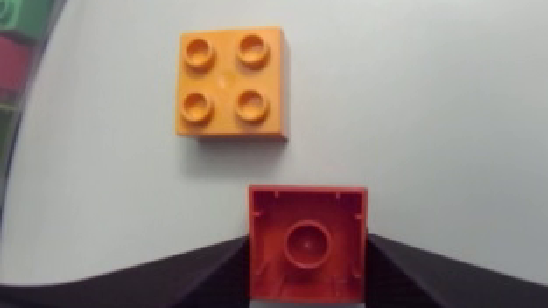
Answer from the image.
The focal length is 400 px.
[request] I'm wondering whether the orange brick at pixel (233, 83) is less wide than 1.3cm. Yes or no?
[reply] no
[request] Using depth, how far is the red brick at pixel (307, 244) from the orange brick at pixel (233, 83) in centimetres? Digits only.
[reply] 5.0
